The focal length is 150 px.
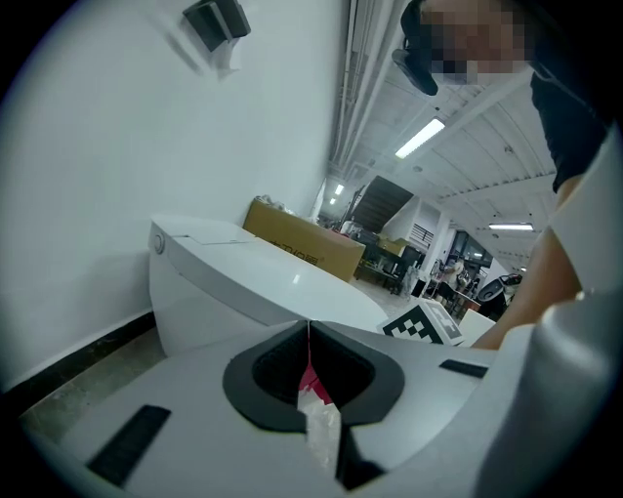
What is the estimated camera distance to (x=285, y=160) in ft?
3.676

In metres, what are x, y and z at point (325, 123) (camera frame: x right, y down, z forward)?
(0.200, -1.707, 1.655)

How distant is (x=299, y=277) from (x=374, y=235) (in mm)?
3472

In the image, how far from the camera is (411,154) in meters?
2.225

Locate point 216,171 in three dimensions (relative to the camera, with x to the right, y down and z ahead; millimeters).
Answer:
(-395, -327, 511)

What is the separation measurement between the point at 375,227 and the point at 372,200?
3.604 ft

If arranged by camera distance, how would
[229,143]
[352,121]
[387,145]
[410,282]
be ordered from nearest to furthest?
[229,143]
[352,121]
[387,145]
[410,282]

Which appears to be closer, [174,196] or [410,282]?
[174,196]

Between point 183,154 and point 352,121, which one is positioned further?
point 352,121

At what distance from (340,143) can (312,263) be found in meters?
2.848

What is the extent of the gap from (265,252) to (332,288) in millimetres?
243

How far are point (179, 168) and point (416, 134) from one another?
2.673 m

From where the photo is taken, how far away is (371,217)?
15.824 feet

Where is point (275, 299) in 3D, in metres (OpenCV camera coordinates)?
(-0.060, 0.085, 0.237)

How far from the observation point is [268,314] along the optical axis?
23.0 centimetres

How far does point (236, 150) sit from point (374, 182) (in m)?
4.030

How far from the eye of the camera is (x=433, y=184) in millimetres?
2817

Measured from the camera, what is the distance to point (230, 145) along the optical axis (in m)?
0.513

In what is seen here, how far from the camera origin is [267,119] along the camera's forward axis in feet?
2.065

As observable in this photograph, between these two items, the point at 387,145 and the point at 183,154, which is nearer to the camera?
the point at 183,154

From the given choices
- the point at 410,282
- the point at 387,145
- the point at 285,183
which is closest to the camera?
the point at 285,183

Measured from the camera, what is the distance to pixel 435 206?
3285mm

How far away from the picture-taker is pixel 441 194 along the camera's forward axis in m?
2.977
